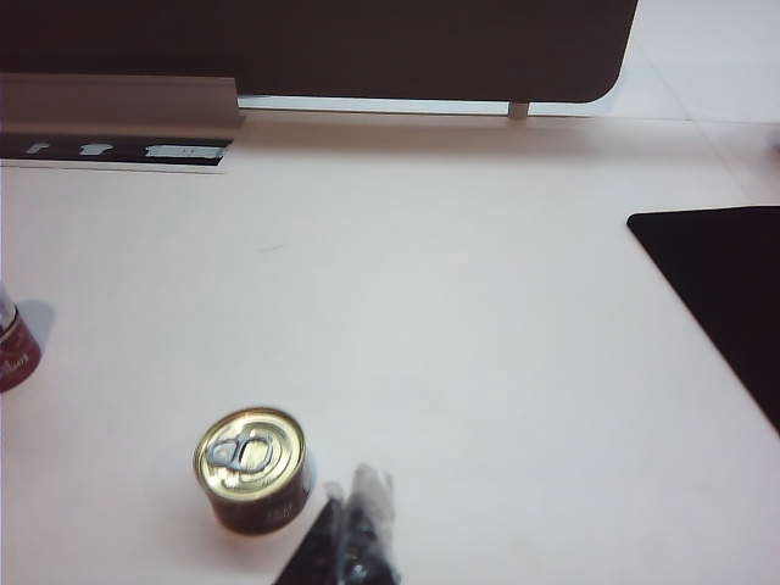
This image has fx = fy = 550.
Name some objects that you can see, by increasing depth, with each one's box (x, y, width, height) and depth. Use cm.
- small tin can: [194, 407, 119, 127], 27.2 cm
- small tin can: [0, 283, 41, 109], 35.2 cm
- black mat: [628, 207, 152, 226], 44.7 cm

